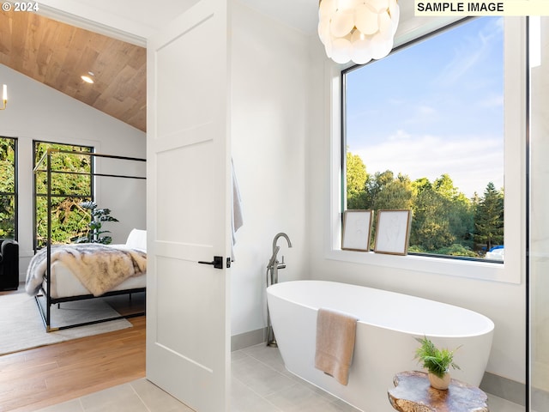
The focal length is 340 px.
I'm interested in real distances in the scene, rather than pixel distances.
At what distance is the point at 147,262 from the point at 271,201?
1.27 meters

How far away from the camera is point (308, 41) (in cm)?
358

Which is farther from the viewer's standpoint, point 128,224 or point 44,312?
point 128,224

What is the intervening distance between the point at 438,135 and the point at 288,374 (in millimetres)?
2204

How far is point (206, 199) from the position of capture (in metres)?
2.00

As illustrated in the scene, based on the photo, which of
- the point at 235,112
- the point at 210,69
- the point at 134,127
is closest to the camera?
the point at 210,69

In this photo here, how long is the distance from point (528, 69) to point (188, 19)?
1870mm

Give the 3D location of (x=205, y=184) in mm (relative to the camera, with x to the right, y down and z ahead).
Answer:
(-404, -128, 2002)

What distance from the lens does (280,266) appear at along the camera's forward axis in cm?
311

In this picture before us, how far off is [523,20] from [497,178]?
1007mm

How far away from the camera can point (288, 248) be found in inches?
134

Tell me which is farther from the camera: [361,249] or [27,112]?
[27,112]

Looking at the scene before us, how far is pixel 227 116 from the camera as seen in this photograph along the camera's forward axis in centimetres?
188

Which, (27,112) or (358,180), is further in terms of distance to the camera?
(27,112)

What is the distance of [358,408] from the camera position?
2.01 m

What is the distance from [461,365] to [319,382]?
0.92 m

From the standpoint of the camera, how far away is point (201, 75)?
6.68 ft

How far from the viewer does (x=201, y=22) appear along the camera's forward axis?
2.02 meters

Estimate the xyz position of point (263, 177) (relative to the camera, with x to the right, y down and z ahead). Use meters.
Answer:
(-0.10, -0.27, 3.21)

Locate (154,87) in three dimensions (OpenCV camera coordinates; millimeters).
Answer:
(-835, -823, 2387)

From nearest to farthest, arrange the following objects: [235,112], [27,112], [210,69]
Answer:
[210,69] < [235,112] < [27,112]

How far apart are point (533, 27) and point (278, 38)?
276 cm

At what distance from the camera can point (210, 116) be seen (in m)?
1.97
